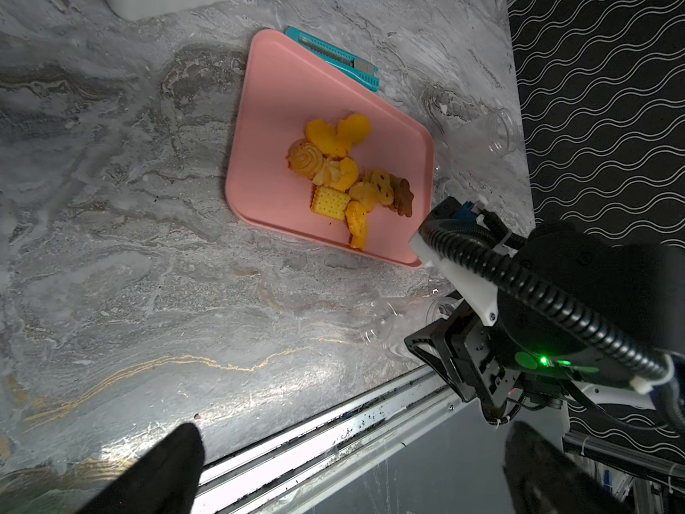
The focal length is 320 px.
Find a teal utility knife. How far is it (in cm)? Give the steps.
Pixel: (336, 57)
Edges: (293, 27), (380, 82)
Span in the image = √((380 − 293)² + (82 − 27)²) = 103 px
Actual span ≈ 13.0 cm
Distance from the camera = focal length × actual span ÷ span in the image = 320 × 13.0 ÷ 103 = 40.4 cm
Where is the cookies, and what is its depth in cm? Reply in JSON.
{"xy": [336, 178], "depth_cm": 38.2}
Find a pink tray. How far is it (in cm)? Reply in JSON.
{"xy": [273, 120], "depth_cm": 36.5}
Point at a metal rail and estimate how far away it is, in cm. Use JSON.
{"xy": [302, 438], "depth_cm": 36.2}
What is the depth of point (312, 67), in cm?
40.1
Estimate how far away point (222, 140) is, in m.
0.332
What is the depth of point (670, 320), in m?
0.119
